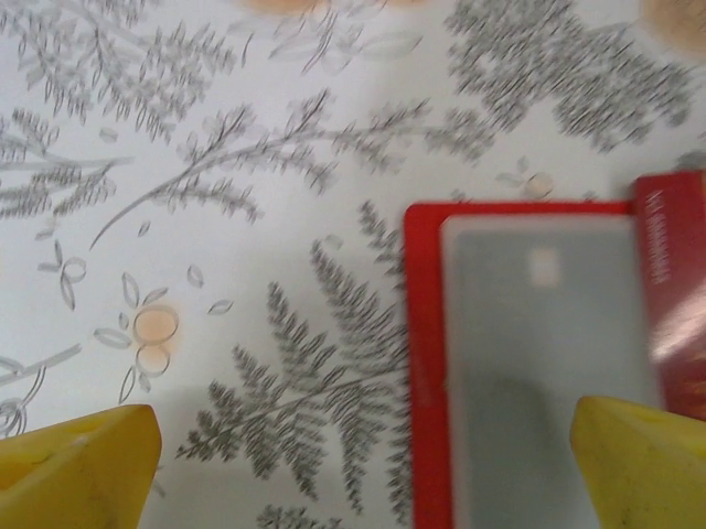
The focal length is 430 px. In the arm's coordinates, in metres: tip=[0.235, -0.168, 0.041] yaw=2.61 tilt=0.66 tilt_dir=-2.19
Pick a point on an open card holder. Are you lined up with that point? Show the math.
Open card holder: at (425, 365)
Where the gripper would land if it went straight down: (358, 406)
Offset right in the picture ≈ 0.019 m
Offset up in the picture ≈ 0.010 m
Picture right, in the arm's axes = (cos(yaw), sin(yaw)) = (cos(2.61), sin(2.61)) = (-0.862, 0.507)
Picture up, in the arm's axes = (-sin(yaw), cos(yaw)) = (-0.507, -0.862)
Move = offset right · picture right + offset up · picture up = 0.019 · (-0.862, 0.507) + 0.010 · (-0.507, -0.862) = (-0.021, 0.001) m
Target = tip + move = (0.235, -0.168) + (-0.021, 0.001) = (0.214, -0.167) m
Length of the move = √((-0.021)² + 0.001²) = 0.021 m
Lined up (within 0.02 m)? 0.021 ≥ 0.02, so no
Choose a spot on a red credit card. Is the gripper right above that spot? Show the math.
Red credit card: at (675, 299)
Where the gripper would land if it went straight down: (358, 406)
Offset right in the picture ≈ 0.094 m
Offset up in the picture ≈ 0.028 m
Picture right, in the arm's axes = (cos(yaw), sin(yaw)) = (cos(2.61), sin(2.61)) = (-0.862, 0.507)
Picture up, in the arm's axes = (-sin(yaw), cos(yaw)) = (-0.507, -0.862)
Move = offset right · picture right + offset up · picture up = 0.094 · (-0.862, 0.507) + 0.028 · (-0.507, -0.862) = (-0.095, 0.024) m
Target = tip + move = (0.235, -0.168) + (-0.095, 0.024) = (0.140, -0.144) m
Length of the move = √((-0.095)² + 0.024²) = 0.098 m
Lined up (within 0.02 m)? 0.098 ≥ 0.02, so no
